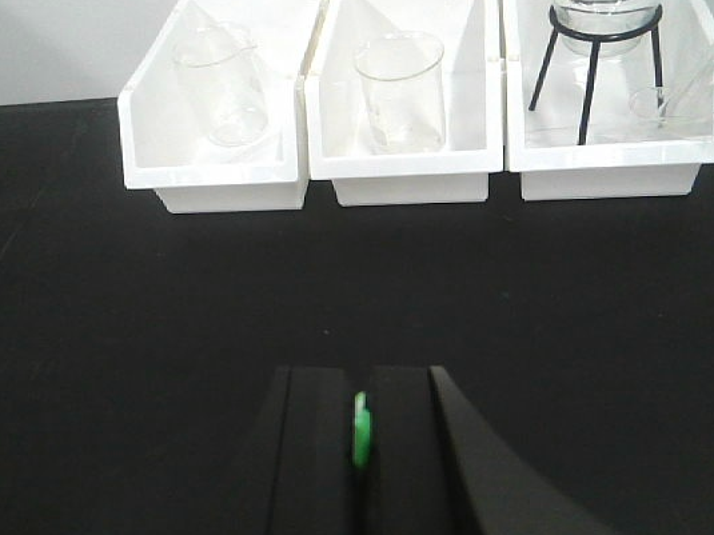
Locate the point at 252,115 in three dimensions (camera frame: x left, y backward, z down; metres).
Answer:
(0.109, -0.682, -0.159)

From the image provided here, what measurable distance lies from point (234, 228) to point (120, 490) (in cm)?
23.8

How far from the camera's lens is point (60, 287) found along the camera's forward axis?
1.886ft

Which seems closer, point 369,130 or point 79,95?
point 369,130

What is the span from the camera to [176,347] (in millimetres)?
510

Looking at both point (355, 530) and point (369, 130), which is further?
point (369, 130)

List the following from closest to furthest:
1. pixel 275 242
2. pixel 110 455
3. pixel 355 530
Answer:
pixel 355 530
pixel 110 455
pixel 275 242

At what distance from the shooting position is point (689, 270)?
0.48 metres

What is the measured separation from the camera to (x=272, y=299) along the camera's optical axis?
526 mm

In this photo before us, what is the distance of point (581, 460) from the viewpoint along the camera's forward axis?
1.322 feet

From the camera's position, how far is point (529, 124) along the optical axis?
609mm

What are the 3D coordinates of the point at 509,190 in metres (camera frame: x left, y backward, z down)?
(-0.131, -0.567, -0.067)

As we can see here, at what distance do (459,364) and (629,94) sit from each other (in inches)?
11.51

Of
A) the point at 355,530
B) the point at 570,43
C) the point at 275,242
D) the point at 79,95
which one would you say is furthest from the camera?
the point at 79,95

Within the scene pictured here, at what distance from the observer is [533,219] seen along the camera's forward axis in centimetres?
54.0

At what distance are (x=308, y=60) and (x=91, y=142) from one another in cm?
30.3

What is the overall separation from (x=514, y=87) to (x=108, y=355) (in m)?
0.37

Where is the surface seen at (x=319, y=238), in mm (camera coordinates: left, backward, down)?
(32, -564, -25)

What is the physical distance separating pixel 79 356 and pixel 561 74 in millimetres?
494

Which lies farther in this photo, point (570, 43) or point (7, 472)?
point (570, 43)

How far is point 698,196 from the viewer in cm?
52.9

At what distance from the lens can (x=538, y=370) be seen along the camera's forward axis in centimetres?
44.8

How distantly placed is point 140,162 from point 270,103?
175mm
